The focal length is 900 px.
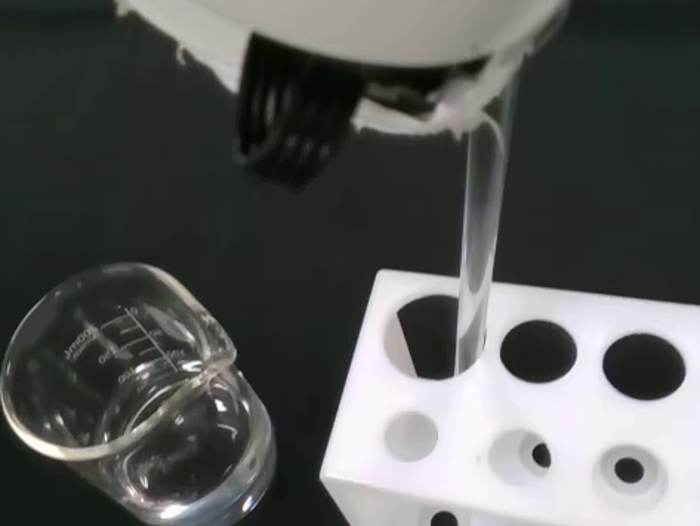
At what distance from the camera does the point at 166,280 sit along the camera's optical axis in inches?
11.62

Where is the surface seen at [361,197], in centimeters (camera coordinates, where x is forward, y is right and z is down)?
(42.2, 0.6, -3.0)

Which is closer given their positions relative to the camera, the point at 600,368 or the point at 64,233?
the point at 600,368

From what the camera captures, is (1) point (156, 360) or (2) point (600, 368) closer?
(2) point (600, 368)

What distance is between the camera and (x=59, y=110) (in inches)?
19.58

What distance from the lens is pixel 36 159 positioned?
1.578 feet

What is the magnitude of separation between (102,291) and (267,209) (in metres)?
0.134

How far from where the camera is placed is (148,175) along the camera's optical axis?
45.8 cm

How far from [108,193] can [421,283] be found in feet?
0.743

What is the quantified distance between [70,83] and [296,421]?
256mm

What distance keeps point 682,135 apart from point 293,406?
0.206 metres

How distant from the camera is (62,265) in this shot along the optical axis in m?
0.437

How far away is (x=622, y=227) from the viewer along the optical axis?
0.385 m

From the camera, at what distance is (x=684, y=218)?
1.249 ft

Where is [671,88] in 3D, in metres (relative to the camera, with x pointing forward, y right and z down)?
(0.418, 0.145, -0.079)

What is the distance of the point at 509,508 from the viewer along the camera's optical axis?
0.805ft

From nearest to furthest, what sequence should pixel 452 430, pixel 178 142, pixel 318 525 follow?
pixel 452 430 → pixel 318 525 → pixel 178 142

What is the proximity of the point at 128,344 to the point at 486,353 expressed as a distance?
0.140 m

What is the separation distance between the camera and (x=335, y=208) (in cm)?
42.2

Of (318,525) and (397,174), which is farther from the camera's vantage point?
(397,174)

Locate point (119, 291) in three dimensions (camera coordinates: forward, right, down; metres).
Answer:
(0.311, -0.080, 0.010)

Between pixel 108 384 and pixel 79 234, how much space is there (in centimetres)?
12.7

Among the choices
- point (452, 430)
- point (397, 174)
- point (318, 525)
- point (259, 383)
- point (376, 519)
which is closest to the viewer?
point (452, 430)
